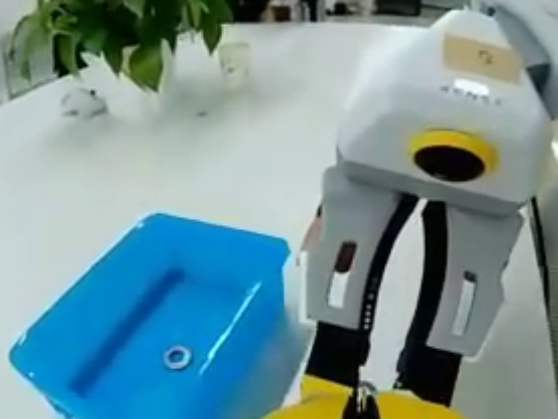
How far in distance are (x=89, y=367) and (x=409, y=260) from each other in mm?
261

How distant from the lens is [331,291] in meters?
0.164

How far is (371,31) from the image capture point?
1.429 meters

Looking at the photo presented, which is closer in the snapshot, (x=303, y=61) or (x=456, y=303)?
(x=456, y=303)

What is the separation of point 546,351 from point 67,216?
1.563 feet

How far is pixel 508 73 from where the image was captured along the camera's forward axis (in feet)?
0.356

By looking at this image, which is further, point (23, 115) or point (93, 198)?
point (23, 115)

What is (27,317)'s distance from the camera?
0.306 meters

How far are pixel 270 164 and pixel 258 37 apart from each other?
104.5 cm

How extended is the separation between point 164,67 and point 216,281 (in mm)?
415

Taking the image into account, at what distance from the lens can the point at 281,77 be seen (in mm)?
881

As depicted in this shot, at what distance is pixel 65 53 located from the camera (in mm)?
622

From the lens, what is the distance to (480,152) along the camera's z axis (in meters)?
0.114

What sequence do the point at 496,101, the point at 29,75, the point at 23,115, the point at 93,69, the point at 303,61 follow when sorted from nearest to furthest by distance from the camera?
the point at 496,101
the point at 29,75
the point at 93,69
the point at 23,115
the point at 303,61

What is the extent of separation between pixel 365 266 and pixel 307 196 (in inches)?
10.95

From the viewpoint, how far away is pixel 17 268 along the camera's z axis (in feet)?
1.191

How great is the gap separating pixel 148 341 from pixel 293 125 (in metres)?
0.417

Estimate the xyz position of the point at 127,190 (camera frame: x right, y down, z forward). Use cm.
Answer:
(-18.0, -2.2, 48.1)

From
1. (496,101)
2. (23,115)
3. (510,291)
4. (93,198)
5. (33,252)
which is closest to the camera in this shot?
(496,101)

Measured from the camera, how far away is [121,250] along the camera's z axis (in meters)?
0.296

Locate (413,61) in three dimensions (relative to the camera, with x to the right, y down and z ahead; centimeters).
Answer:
(3.8, -4.4, 11.4)

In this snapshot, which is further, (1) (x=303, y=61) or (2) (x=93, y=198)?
(1) (x=303, y=61)

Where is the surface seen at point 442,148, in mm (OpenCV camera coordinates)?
(48, -19, 119)
